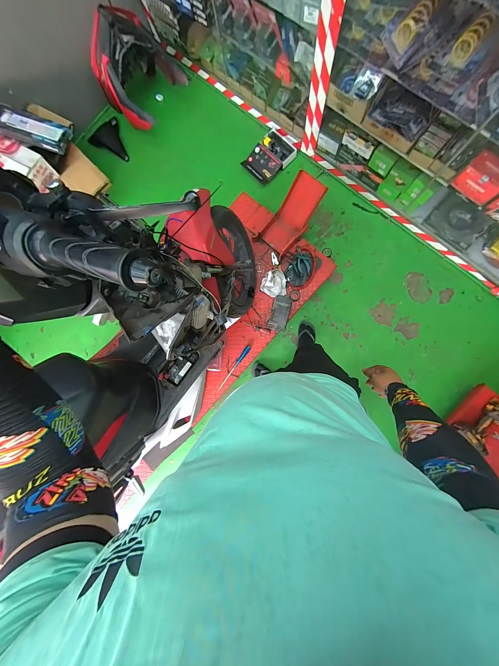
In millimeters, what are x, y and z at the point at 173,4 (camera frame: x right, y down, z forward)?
(-465, -2005, 1392)

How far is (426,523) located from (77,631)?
0.776ft

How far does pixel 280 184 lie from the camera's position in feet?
4.936

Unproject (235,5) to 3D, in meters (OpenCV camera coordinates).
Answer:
(-0.070, -1.640, 1.141)

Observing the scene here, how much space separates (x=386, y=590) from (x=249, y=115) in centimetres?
208.9

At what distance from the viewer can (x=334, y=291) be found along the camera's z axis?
4.487 ft

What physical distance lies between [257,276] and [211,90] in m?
1.424

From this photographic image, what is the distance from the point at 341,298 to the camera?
1361mm

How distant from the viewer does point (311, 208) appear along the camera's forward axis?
118.5cm

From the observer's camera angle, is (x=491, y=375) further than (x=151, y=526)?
Yes

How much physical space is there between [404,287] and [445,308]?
0.787ft

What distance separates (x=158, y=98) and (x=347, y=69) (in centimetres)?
137.1

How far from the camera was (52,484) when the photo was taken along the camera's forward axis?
0.279m

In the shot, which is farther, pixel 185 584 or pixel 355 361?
pixel 355 361

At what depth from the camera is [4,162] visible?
4.244 feet

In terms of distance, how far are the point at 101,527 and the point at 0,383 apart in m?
0.198

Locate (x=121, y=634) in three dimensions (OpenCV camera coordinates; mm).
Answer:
(-77, 181, 137)

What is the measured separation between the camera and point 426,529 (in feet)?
0.476

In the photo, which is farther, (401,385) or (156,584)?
(401,385)

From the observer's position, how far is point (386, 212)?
135.8 cm

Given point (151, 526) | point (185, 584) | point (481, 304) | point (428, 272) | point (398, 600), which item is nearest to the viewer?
point (398, 600)

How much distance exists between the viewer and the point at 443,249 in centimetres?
129.3

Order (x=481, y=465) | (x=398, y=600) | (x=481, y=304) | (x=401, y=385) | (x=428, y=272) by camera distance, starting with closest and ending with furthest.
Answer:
(x=398, y=600)
(x=481, y=465)
(x=401, y=385)
(x=481, y=304)
(x=428, y=272)
